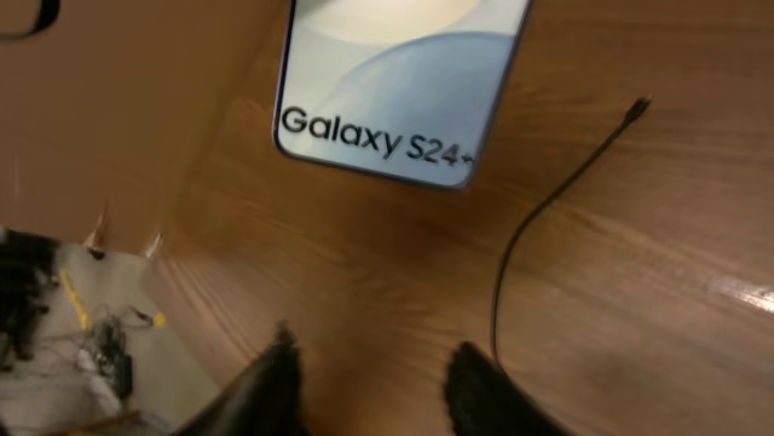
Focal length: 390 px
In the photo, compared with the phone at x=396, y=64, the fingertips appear lower.
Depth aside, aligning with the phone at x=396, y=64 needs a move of 4 mm to the right and 63 mm up.
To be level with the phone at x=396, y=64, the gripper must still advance 59 mm.
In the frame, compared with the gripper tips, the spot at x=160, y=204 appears higher.
